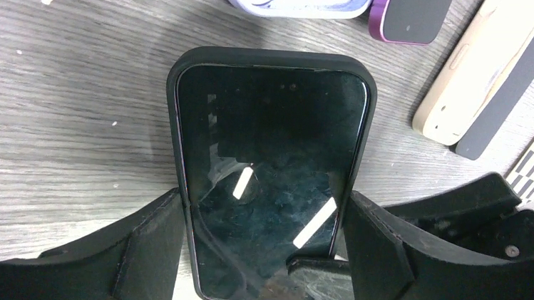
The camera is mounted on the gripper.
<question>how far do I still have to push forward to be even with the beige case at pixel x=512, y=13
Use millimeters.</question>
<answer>138 mm in the pointing direction.</answer>
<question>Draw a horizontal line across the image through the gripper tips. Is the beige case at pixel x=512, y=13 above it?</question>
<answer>Yes.</answer>
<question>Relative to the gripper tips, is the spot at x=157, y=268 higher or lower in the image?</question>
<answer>In the image, the spot at x=157, y=268 appears lower than the gripper tips.</answer>
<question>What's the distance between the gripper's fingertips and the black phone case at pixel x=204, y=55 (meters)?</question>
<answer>Approximately 0.073 m.</answer>
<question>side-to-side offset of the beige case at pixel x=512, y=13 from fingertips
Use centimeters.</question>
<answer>My estimate is 18.0 cm right.</answer>
